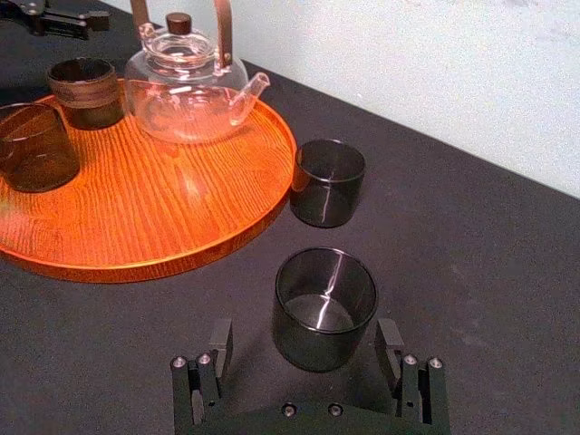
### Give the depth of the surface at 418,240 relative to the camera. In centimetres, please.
33.9 centimeters

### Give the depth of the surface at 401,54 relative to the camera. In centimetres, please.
45.5 centimeters

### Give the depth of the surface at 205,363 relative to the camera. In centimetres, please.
15.2 centimeters

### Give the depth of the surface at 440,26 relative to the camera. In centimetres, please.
41.1 centimeters

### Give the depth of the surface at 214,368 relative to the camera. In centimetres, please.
15.2 centimeters

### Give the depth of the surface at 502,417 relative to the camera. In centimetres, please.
23.2 centimeters

